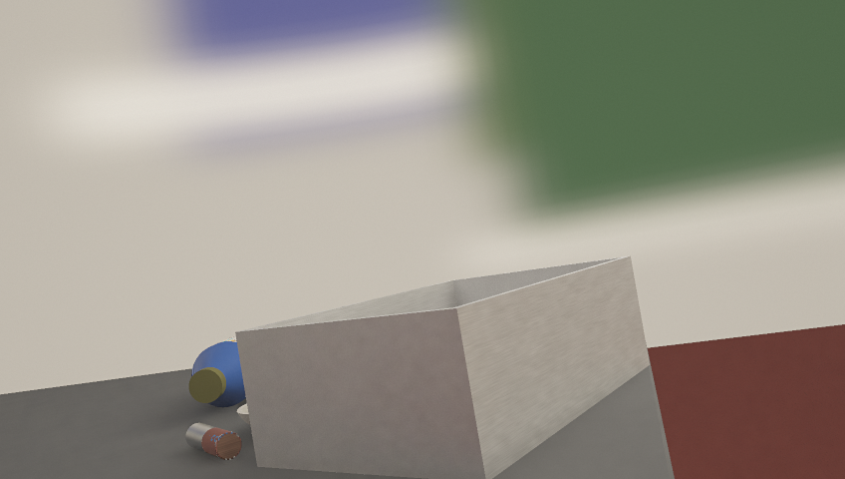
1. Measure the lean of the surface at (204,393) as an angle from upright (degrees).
0°
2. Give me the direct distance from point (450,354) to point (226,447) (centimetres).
20.8 centimeters
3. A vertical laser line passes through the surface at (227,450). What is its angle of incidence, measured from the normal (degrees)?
90°
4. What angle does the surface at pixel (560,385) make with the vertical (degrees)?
0°
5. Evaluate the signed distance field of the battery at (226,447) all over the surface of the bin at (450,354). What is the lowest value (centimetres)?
3.5 centimeters
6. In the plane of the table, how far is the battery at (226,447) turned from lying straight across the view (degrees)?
54°
